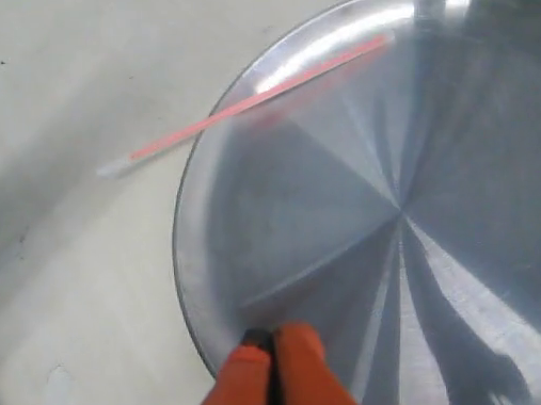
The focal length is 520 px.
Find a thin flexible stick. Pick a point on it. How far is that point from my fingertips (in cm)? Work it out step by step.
Where the fingertips would meet: at (275, 375), depth ~ 12.0 cm
Thin flexible stick: at (116, 168), depth ~ 36.5 cm
Ahead = object depth - fingertip depth = 36.5 - 12.0 = 24.5 cm
Right of the fingertips ~ -10.7 cm
Down from the fingertips ~ -7.5 cm
Straight-line distance = sqrt(ahead**2 + right**2 + down**2) = sqrt(24.5**2 + (-10.7)**2 + (-7.5)**2) = 27.8 cm
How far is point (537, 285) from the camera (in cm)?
24.3
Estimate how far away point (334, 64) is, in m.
0.315
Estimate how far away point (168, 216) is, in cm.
33.7
